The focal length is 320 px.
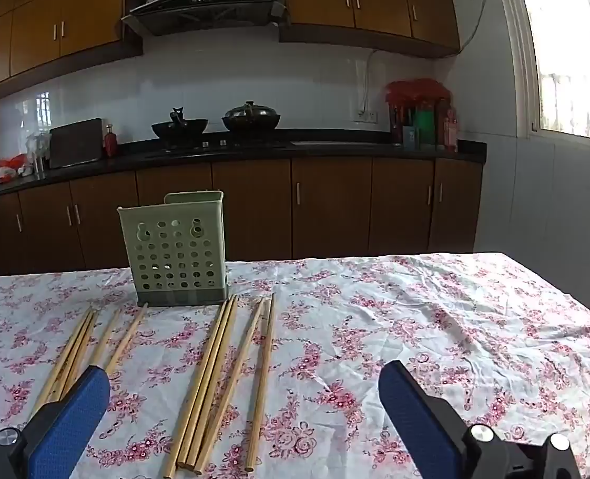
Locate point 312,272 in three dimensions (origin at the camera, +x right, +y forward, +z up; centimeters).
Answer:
(2.8, 51.8, -5.2)

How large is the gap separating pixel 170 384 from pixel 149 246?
18.2cm

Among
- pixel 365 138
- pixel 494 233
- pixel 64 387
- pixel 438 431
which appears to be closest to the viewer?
pixel 438 431

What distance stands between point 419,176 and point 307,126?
2.572ft

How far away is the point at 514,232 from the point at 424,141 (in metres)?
0.80

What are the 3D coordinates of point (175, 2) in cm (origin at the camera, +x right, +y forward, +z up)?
(-53.7, 124.9, 123.6)

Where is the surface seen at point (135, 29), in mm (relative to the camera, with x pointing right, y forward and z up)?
(-852, 1438, 1272)

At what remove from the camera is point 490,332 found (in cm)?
35.1

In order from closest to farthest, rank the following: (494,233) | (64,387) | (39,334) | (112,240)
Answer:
(64,387) → (39,334) → (112,240) → (494,233)

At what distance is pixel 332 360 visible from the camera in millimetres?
312

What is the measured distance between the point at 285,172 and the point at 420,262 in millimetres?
1040

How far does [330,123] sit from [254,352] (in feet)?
6.28

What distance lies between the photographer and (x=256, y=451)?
0.666 ft

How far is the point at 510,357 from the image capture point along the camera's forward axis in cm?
29.5

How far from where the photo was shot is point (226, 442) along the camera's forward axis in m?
0.21

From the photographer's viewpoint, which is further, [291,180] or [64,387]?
[291,180]

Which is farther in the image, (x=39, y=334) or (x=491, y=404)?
(x=39, y=334)

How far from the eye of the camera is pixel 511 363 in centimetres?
28.6

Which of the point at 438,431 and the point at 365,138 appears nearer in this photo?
the point at 438,431

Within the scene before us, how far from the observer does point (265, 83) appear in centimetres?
186.9

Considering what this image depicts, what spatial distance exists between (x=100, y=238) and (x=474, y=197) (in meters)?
2.08

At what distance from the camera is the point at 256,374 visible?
28.9cm

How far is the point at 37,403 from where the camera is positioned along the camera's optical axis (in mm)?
205
